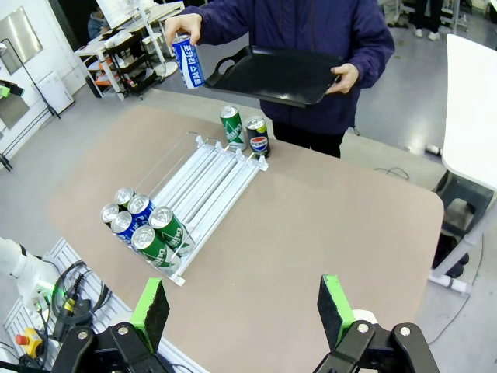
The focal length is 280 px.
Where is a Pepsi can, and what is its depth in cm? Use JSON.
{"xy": [256, 126], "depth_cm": 69.0}
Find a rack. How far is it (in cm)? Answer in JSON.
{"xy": [210, 175], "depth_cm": 76.6}
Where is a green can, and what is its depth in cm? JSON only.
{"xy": [230, 116], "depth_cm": 70.7}
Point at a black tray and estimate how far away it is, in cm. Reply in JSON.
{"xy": [290, 77], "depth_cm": 66.3}
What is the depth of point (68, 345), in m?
0.08
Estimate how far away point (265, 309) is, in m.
0.53
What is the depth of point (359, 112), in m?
2.11
